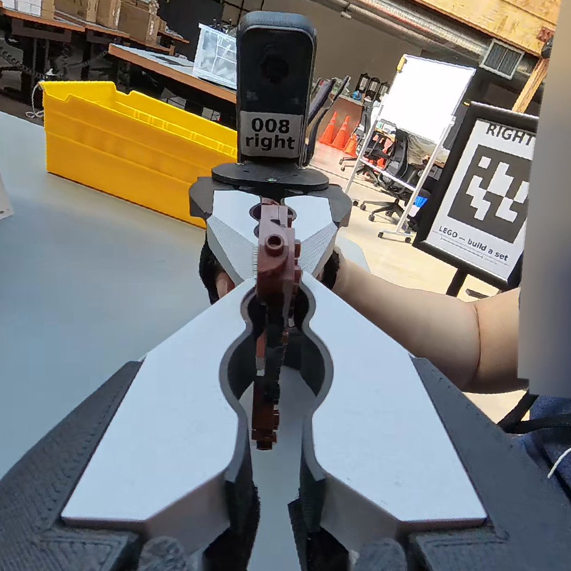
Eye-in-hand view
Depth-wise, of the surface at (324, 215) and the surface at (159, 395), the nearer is the surface at (159, 395).
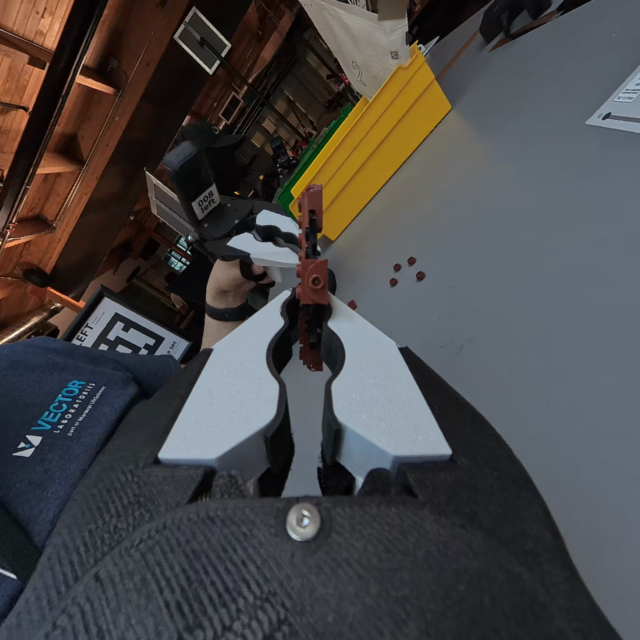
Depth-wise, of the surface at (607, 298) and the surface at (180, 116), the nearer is the surface at (607, 298).
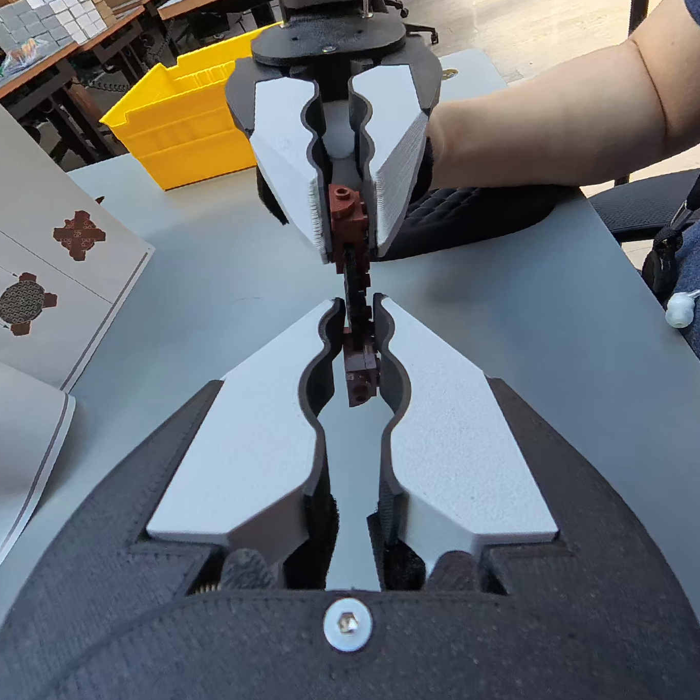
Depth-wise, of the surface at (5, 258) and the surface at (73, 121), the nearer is the surface at (5, 258).
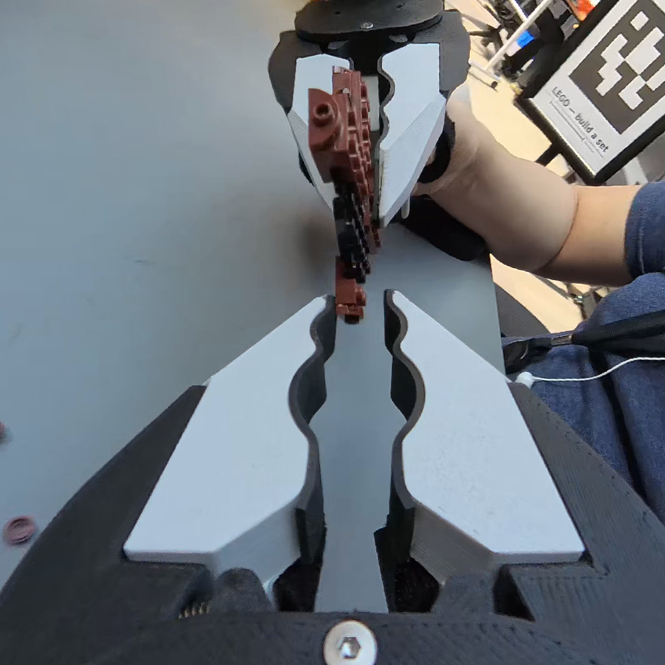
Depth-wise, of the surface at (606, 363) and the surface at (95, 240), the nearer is the surface at (95, 240).
